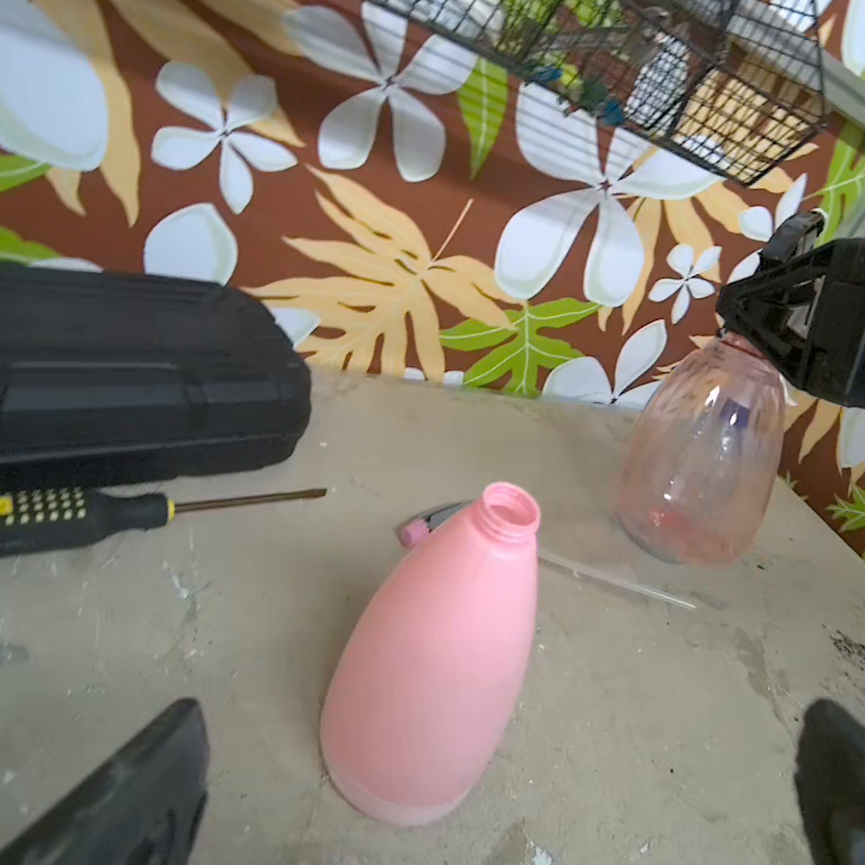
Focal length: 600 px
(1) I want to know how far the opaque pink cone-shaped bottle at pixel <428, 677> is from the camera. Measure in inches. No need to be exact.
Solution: about 9 inches
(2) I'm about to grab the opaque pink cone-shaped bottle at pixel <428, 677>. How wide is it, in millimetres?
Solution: about 73 millimetres
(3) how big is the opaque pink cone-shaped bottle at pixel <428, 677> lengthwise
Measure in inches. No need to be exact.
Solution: about 6 inches
